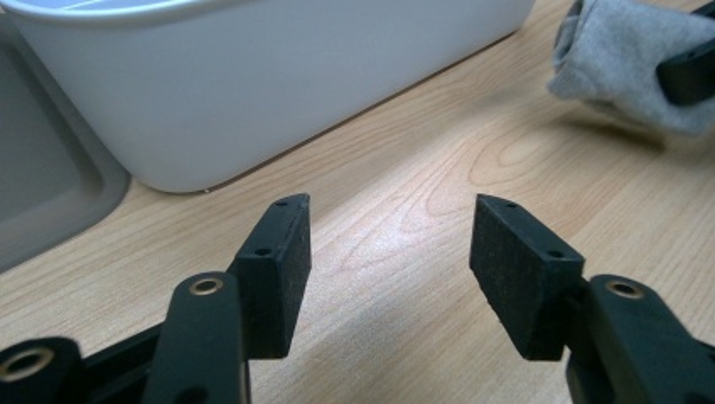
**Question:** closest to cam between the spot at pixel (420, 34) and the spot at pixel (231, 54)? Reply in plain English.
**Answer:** Looks like the spot at pixel (231, 54).

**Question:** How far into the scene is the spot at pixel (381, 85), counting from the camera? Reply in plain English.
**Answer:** Approximately 195 millimetres.

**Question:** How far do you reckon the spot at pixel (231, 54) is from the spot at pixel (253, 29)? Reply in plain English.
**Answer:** Around 11 millimetres.

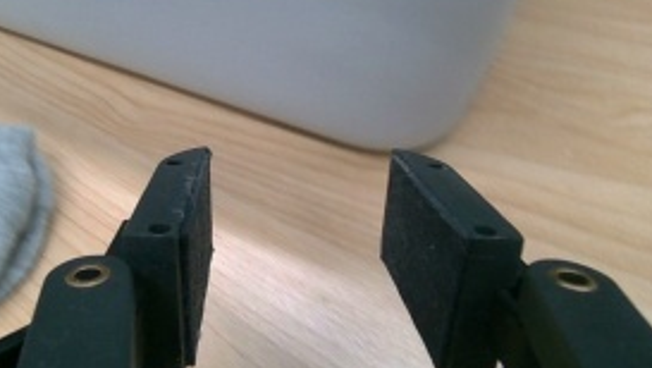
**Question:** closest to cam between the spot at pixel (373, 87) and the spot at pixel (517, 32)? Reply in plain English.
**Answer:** Looks like the spot at pixel (373, 87).

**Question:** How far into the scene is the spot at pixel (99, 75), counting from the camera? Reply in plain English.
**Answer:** Approximately 201 millimetres.

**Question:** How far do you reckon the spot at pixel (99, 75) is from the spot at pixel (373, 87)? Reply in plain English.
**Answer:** Around 117 millimetres.

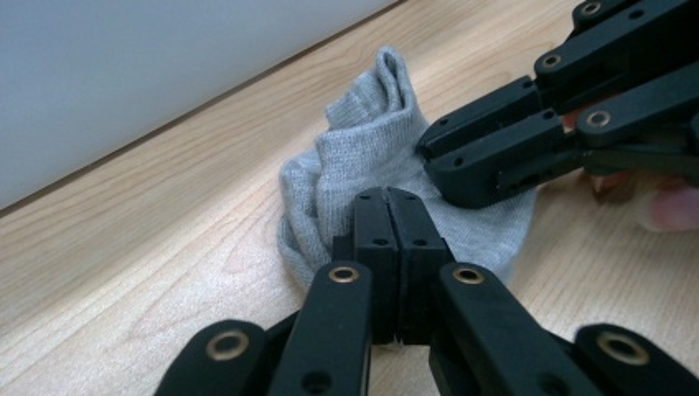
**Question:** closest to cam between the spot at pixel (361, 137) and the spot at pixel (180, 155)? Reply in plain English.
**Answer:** Looks like the spot at pixel (361, 137).

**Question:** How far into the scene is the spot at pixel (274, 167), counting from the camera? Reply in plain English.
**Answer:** Approximately 141 millimetres.

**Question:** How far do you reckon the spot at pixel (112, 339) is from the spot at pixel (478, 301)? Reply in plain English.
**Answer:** Around 102 millimetres.

